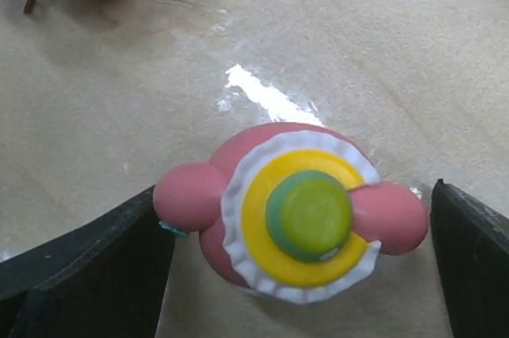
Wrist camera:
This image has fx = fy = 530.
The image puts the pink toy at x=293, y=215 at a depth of 9.4 centimetres.
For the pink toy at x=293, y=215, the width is 3.8 centimetres.
